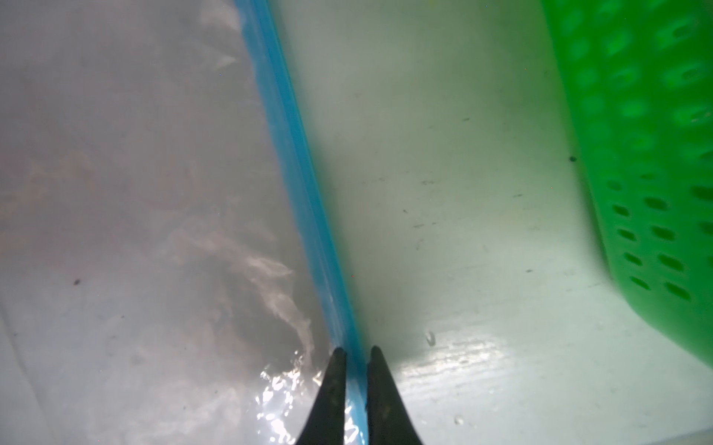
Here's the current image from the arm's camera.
Operator: how much do i slide the jaws over and up or down so they're lined up on the green plastic basket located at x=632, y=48
(Unit: inches)
Robot: Needs 2 in right and 4 in up to point at the green plastic basket.
Operator: what is distance of the green plastic basket to the camera
(Unit: inches)
Robot: 2 in or so.
